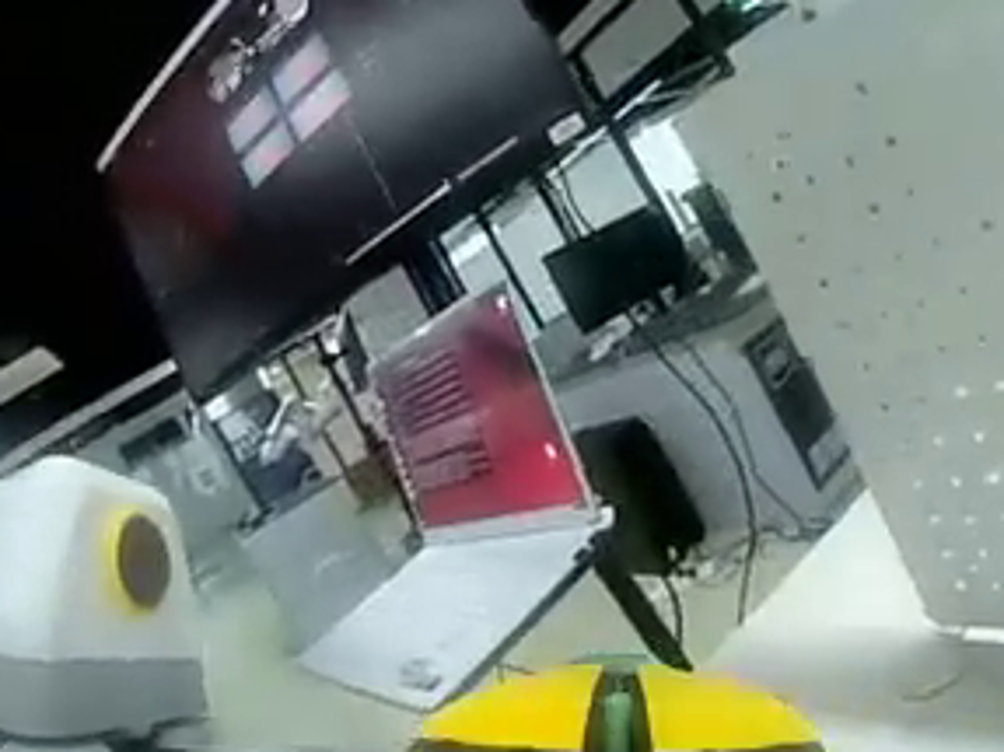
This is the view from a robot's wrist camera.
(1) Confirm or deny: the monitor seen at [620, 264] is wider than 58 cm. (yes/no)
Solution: no
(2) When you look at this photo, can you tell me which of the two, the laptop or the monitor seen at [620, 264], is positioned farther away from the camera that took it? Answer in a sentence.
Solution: That would be the monitor.
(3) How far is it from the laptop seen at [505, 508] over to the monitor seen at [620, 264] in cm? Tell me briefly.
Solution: ~227 cm
